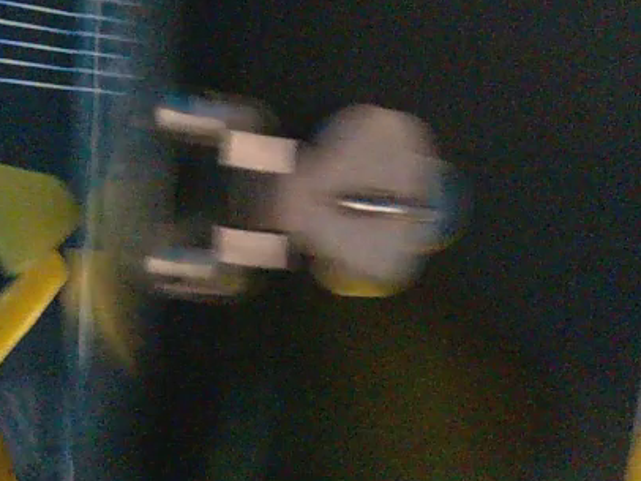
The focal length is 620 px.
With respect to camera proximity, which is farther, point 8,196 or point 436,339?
point 8,196

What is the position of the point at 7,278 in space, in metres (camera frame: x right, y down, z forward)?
(-0.077, 0.009, 0.151)

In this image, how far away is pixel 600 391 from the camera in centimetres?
12.5

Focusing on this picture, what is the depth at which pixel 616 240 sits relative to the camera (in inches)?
4.77

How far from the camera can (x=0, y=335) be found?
25.4 centimetres

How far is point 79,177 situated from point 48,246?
51.1 cm

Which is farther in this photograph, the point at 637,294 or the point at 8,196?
the point at 8,196

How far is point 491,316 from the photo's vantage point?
11.6 centimetres

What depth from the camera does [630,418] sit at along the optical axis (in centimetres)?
12.8

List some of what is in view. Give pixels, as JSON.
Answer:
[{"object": "padlock", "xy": [357, 212]}]

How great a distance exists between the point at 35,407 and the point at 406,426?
62.4 cm

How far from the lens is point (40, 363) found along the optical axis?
2.081 ft

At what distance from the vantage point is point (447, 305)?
0.113 meters

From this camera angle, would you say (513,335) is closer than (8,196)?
Yes

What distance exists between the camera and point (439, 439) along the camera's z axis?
0.381 ft

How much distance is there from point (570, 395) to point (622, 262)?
28 mm

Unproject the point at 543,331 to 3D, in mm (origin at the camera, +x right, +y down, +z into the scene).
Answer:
(43, 18, 119)
